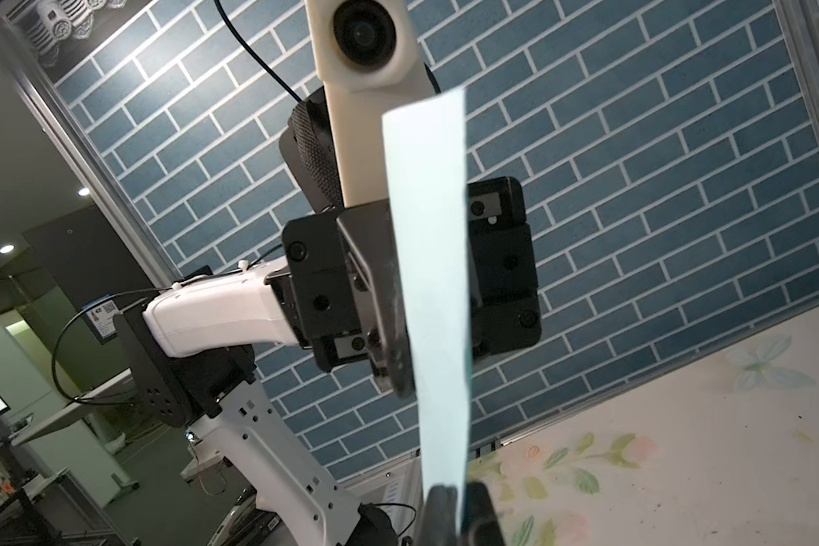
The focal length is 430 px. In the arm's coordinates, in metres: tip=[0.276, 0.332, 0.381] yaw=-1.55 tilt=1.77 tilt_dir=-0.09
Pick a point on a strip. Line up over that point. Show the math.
Strip: pixel (428, 256)
Where the gripper would land: (450, 501)
Gap right in the picture ~ 0.020 m, after correcting for the viewing angle (in raw pixels, the point is left of the landing spot)
Gap up in the picture ~ -0.003 m
Picture right, in the arm's axes = (cos(yaw), sin(yaw)) = (cos(-1.55), sin(-1.55)) = (0.021, -1.000)
Picture up, in the arm's axes = (-sin(yaw), cos(yaw)) = (1.000, 0.021)
Move = gap right * picture right + gap up * picture up = 0.020 * (0.021, -1.000) + (-0.003) * (1.000, 0.021) = (-0.003, -0.020) m
Target = tip + move = (0.276, 0.332) + (-0.003, -0.020) = (0.273, 0.312) m
Distance to move = sqrt((-0.003)**2 + (-0.020)**2) = 0.02022 m
Lined up already (within 0.02 m)? 0.02022 >= 0.02, so no
